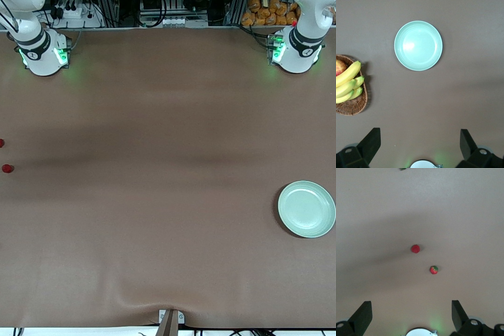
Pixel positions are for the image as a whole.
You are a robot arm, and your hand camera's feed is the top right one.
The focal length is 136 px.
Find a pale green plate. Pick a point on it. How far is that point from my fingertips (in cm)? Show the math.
Where the fingertips would meet: pixel (420, 136), depth ≈ 16.4 cm
Pale green plate: pixel (418, 45), depth ≈ 57.6 cm
Forward = object depth - fingertip depth = 57.6 - 16.4 = 41.2 cm
Right of the fingertips ≈ -3.5 cm
Down from the fingertips ≈ -23.2 cm
Distance = √(forward² + right² + down²) = √(41.2² + (-3.5)² + (-23.2)²) = 47.4 cm
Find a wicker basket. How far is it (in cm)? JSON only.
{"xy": [349, 106], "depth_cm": 64.2}
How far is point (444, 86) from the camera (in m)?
0.620
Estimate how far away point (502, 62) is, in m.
0.590
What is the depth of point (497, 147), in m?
0.692
